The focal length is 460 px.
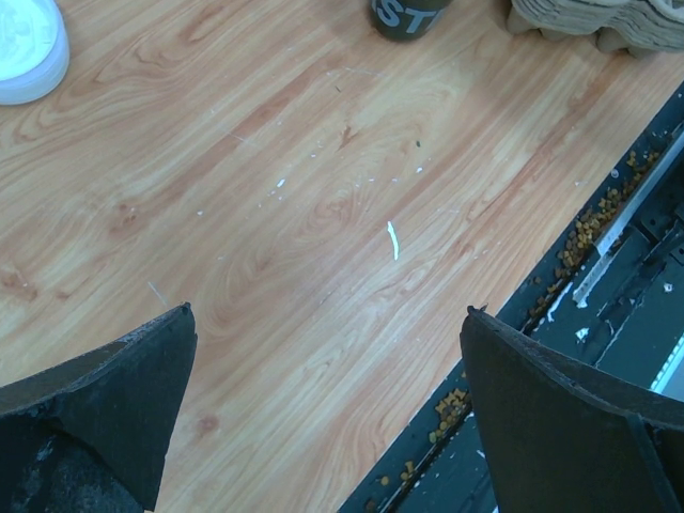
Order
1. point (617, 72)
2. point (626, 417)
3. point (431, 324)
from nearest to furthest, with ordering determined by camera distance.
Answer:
point (626, 417), point (431, 324), point (617, 72)

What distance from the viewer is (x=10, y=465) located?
61 mm

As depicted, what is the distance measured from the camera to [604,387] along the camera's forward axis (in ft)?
0.284

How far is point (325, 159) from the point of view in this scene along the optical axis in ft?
1.313

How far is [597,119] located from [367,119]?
24.9 centimetres

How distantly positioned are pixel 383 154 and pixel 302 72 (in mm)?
103

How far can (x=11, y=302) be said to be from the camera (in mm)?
322

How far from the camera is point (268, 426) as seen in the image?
1.129ft

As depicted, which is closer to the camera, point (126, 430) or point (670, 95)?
point (126, 430)

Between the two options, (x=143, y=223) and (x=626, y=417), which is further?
(x=143, y=223)

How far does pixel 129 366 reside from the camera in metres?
0.097

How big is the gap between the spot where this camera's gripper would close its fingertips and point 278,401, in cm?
22.5

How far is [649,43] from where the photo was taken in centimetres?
45.4

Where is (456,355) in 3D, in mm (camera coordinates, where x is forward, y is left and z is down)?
(390, -96, 83)

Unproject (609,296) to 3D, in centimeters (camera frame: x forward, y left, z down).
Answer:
(43.6, -25.1, 3.8)

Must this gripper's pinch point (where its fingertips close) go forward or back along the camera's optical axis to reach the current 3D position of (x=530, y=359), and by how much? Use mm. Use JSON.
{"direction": "back", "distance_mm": 49}

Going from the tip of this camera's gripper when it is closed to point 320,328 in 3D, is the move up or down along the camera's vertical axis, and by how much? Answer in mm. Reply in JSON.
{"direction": "down", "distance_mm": 39}

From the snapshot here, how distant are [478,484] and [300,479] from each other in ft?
0.474

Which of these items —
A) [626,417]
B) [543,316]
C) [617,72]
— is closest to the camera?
[626,417]

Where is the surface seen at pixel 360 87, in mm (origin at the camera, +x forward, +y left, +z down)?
(424, -17, -155)

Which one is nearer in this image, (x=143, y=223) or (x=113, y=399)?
(x=113, y=399)

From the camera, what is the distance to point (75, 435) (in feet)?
0.251

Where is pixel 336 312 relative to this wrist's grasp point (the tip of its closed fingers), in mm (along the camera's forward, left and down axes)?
(225, 0, 27)

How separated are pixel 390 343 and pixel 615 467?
311 mm

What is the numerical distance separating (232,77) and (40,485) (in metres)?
0.383

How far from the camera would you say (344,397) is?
36.2 cm

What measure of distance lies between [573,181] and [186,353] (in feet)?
1.416
